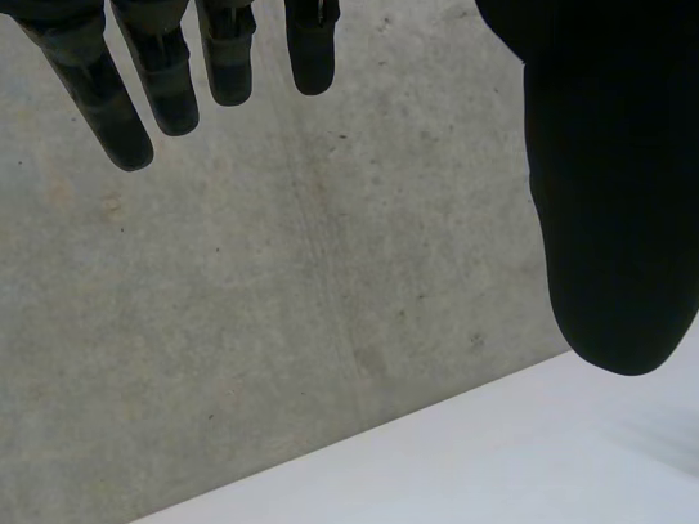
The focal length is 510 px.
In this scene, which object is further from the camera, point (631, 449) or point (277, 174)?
point (277, 174)

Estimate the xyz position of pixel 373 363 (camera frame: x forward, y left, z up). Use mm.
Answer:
(754, -36, -152)

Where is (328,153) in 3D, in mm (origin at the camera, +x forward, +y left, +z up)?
(723, 30, 153)

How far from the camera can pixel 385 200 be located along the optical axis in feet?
2.468

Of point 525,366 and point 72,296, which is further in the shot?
point 525,366

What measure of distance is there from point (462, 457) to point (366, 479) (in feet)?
0.402

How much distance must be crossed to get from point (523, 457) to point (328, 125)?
0.500 metres

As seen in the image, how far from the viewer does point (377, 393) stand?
75.7 centimetres

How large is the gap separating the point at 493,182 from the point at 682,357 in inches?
14.45

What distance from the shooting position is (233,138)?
0.681 m

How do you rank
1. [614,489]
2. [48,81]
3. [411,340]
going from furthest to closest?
[411,340]
[48,81]
[614,489]

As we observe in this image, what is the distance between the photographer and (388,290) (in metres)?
0.758

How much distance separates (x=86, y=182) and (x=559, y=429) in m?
0.668

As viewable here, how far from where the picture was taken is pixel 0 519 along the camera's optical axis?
0.604 meters

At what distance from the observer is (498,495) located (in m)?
0.535

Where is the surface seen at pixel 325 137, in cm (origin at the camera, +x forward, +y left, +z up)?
(72.0, 3.5, 17.6)

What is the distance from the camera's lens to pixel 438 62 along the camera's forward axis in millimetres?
772

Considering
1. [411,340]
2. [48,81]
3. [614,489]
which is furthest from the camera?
[411,340]

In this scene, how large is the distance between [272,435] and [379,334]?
214mm

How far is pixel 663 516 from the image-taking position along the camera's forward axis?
44.7 centimetres

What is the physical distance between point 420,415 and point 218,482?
0.308m

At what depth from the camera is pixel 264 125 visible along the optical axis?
0.694 m

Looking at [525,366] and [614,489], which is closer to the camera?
[614,489]
